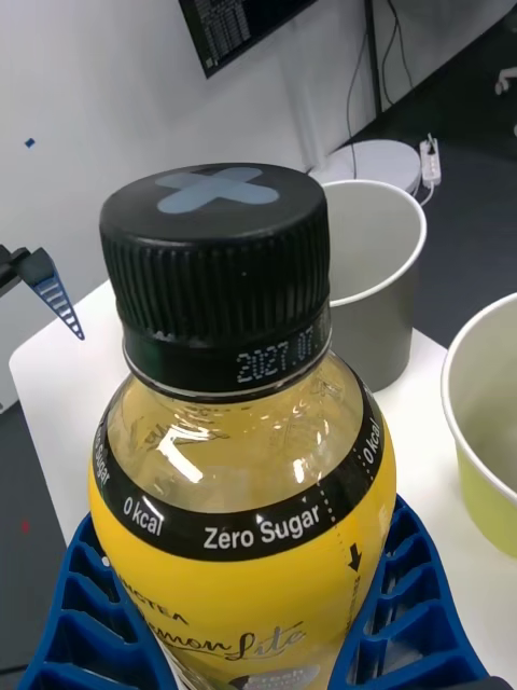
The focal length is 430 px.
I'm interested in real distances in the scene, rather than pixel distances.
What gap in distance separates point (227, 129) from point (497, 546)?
1.972m

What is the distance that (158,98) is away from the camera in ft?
5.536

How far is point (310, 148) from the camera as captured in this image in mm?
2247

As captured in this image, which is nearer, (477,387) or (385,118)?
(477,387)

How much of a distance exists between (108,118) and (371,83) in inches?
59.32

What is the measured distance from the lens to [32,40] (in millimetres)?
1362

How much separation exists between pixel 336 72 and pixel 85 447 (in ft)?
7.351

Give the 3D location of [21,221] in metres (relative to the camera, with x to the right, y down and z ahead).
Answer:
(-0.896, -0.488, 1.614)

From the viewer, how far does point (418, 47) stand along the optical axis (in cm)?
239.0

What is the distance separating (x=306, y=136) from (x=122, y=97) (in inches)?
39.35

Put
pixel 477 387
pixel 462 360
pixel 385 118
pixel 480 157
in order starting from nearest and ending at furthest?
pixel 462 360
pixel 477 387
pixel 480 157
pixel 385 118

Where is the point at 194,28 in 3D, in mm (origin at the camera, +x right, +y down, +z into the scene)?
(-194, -1040, 1360)

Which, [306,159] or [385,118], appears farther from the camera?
[385,118]

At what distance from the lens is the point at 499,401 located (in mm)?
454

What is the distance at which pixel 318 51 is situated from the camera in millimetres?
2012

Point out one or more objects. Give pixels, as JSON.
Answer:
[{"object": "black cap", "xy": [217, 265]}]

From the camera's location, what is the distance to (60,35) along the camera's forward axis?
1.395 metres

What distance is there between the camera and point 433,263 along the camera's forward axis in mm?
1662
